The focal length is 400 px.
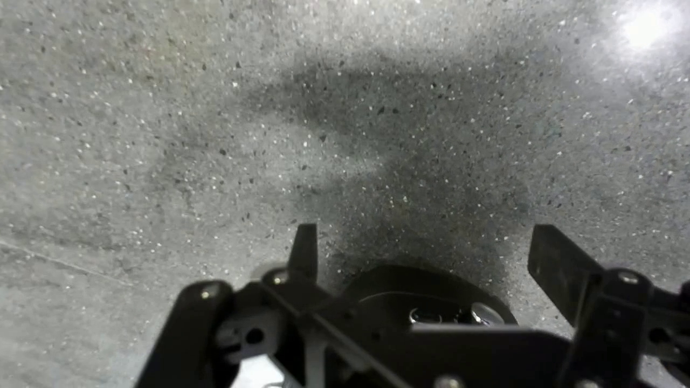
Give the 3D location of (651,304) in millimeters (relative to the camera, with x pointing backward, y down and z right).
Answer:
(-107, 29, 82)

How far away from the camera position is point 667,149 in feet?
0.839

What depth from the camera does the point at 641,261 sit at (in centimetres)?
29.5

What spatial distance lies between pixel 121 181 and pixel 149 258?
6.8cm

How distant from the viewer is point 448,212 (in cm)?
28.6

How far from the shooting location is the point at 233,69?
25.2 cm

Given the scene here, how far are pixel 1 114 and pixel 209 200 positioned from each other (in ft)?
0.506

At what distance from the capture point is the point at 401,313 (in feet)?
0.825

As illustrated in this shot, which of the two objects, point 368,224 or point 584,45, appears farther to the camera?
point 368,224

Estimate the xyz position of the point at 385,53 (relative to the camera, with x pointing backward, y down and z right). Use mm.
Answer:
(-241, -87, 23)

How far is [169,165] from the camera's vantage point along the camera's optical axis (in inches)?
11.17

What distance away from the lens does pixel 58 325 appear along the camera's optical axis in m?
0.370

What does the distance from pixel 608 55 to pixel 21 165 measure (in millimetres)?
405

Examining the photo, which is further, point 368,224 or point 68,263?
point 68,263

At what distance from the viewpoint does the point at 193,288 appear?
108 millimetres

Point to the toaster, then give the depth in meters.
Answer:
(399,277), 0.289 meters

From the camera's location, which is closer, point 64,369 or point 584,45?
point 584,45

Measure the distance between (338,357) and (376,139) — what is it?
0.189 meters
